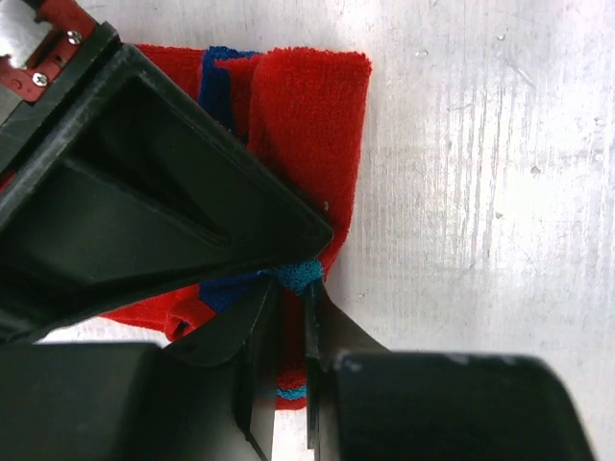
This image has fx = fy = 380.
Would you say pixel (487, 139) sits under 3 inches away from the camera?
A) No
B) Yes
A
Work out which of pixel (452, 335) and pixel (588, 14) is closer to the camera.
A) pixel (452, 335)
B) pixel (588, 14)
B
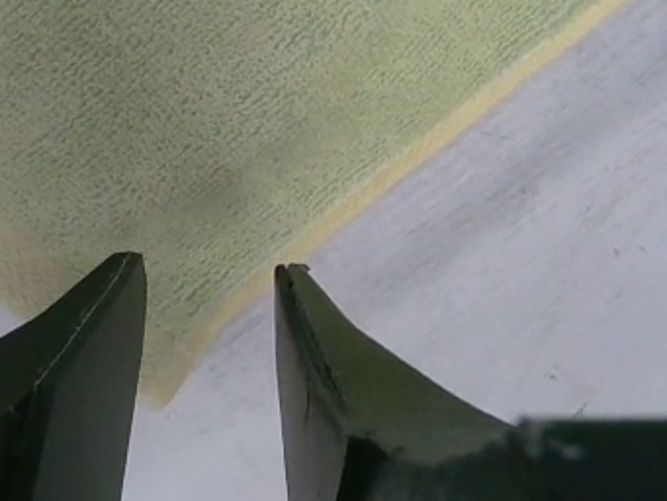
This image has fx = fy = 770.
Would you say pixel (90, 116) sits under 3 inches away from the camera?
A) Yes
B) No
B
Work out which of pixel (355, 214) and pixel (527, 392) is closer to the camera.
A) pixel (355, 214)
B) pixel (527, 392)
A
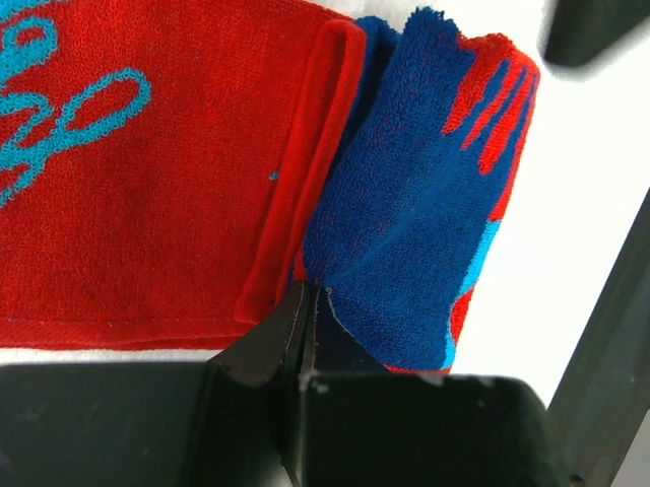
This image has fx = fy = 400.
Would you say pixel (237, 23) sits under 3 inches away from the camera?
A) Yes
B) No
B
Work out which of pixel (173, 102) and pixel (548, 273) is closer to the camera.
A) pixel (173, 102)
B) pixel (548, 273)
A
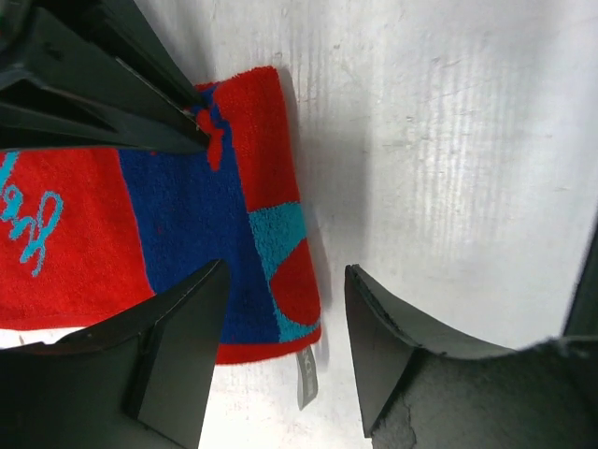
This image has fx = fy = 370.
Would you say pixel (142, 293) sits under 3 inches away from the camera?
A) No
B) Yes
A
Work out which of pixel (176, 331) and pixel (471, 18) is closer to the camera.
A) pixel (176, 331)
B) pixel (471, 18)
A
